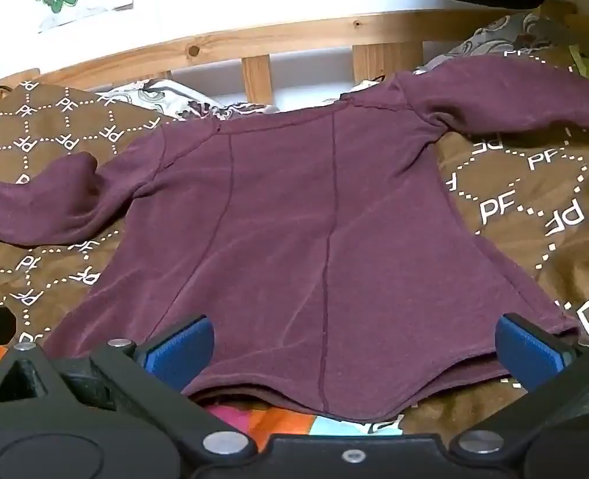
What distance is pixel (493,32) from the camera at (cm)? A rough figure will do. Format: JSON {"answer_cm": 51}
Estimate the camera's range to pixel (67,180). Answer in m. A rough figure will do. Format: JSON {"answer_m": 0.47}
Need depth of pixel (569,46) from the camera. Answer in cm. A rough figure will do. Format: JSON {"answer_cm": 40}
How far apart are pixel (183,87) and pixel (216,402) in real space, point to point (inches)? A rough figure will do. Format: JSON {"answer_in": 25}
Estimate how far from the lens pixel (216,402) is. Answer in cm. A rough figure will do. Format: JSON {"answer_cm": 23}
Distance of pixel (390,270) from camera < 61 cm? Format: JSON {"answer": true}
